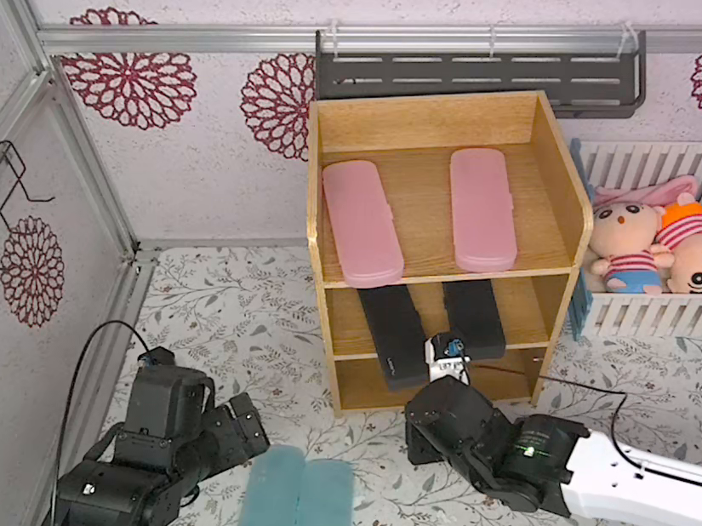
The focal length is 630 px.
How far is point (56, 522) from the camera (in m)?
0.476
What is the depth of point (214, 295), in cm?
115.8
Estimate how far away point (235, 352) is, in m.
1.080
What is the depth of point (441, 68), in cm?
95.1
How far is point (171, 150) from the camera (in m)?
1.118
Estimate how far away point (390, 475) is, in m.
0.934
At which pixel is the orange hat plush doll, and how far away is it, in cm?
(688, 244), 106.1 cm
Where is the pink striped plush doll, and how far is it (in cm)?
(625, 225), 105.1 cm
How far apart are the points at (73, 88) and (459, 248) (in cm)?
70.8
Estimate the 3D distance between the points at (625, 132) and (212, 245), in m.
0.802
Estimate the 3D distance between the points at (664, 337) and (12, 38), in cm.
112.4
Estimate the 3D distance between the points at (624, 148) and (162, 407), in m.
0.901
